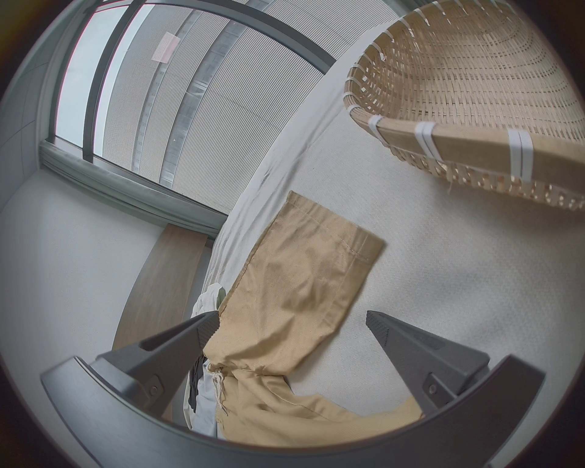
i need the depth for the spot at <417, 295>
8.1cm

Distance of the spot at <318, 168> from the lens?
26.3cm

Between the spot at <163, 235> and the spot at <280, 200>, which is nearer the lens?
the spot at <280, 200>

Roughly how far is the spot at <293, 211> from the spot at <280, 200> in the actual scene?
8.3cm

